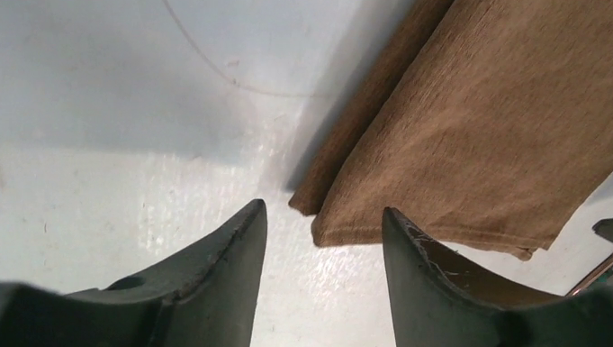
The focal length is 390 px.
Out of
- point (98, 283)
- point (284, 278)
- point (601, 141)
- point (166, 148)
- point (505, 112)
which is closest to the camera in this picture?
point (166, 148)

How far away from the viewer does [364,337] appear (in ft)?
1.011

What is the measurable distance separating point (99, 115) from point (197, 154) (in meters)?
0.035

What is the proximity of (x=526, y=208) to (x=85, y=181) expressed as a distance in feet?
0.884

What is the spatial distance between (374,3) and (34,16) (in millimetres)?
101

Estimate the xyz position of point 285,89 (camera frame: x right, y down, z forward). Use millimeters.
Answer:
(-7, -31, 143)

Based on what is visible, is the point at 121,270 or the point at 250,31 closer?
the point at 250,31

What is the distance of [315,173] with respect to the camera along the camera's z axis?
17.2 cm

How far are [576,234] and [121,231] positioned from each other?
0.378 metres

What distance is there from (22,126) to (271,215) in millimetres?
99

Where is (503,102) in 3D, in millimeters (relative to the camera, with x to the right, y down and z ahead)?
(99, -36, 188)

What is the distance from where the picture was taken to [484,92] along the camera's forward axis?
17.8cm

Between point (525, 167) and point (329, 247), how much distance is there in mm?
133

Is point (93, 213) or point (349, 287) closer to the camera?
point (93, 213)

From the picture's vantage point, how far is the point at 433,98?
0.162 meters

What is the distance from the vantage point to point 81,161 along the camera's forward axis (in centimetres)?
13.3

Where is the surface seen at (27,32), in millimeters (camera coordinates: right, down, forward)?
(-74, -37, 105)

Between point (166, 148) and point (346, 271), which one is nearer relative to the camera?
point (166, 148)

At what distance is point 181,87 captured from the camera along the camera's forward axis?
0.424ft

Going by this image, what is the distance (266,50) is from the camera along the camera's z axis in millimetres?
131

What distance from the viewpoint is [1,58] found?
0.351 feet

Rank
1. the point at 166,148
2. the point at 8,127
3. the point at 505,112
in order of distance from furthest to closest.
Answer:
the point at 505,112 → the point at 166,148 → the point at 8,127

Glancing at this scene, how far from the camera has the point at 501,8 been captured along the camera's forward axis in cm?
14.6
